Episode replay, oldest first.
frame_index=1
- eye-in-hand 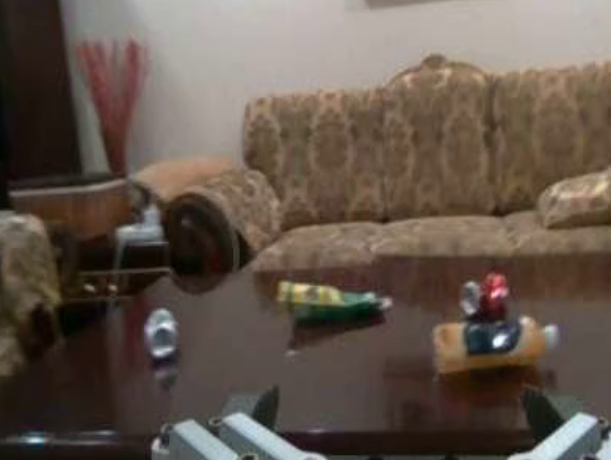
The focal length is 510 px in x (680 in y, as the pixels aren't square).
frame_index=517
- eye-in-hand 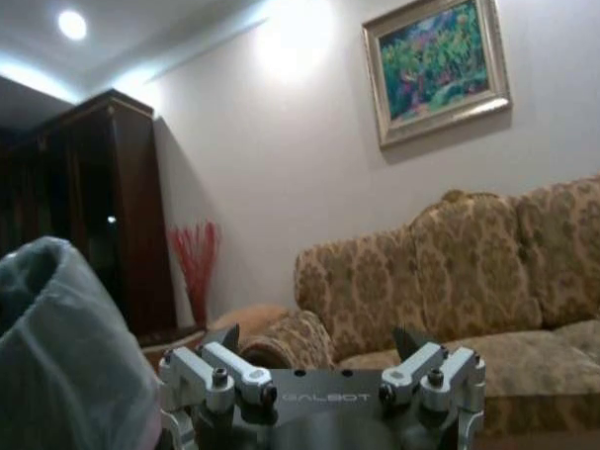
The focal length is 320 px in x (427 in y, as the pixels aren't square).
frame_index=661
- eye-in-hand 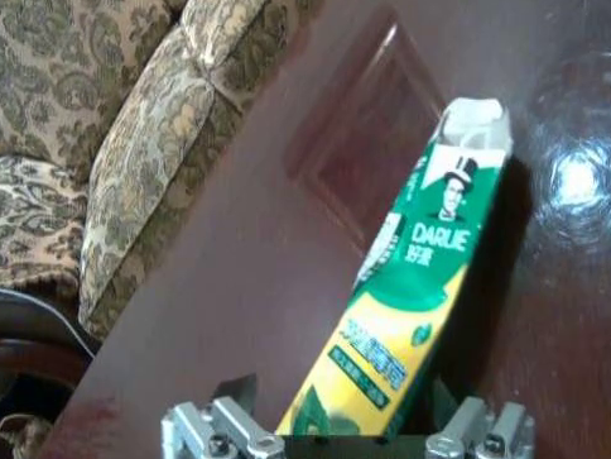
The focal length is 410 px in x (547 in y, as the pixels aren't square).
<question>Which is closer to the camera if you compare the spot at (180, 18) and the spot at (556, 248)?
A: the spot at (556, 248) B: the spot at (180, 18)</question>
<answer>A</answer>
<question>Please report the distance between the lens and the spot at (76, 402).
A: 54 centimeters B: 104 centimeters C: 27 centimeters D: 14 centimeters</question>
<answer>A</answer>
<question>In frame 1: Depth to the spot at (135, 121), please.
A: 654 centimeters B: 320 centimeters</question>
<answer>B</answer>
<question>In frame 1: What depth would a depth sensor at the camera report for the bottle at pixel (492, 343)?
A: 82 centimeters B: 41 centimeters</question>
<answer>A</answer>
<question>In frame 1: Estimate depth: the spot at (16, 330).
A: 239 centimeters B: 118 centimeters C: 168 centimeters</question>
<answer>C</answer>
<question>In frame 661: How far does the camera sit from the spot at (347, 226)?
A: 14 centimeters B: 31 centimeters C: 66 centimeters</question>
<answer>B</answer>
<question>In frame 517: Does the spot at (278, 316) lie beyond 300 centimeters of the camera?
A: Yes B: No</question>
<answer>B</answer>
